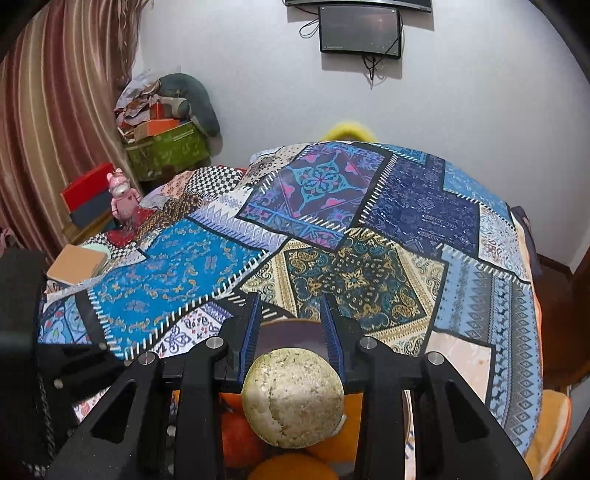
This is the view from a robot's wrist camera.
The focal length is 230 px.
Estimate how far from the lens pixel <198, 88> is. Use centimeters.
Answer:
111.5
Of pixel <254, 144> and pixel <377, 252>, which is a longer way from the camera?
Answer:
pixel <254, 144>
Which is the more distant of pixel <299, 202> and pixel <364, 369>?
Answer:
pixel <299, 202>
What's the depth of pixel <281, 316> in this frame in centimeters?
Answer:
23.3
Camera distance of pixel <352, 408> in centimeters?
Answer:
12.1
